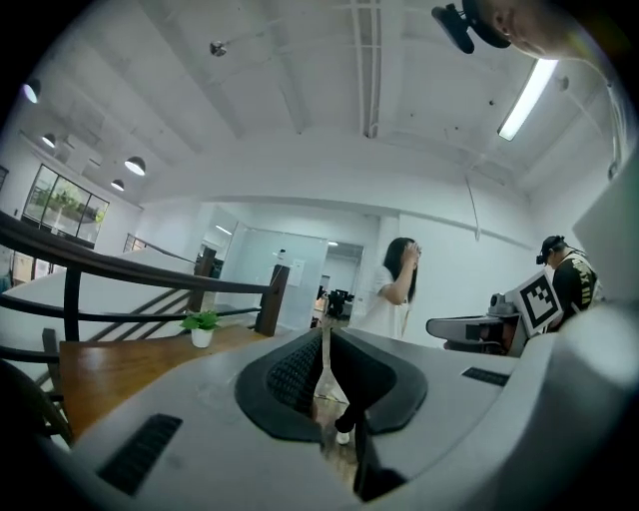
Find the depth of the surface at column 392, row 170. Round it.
1.7 m
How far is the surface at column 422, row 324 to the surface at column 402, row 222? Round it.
1.1 m
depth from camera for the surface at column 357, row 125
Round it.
1.9 m
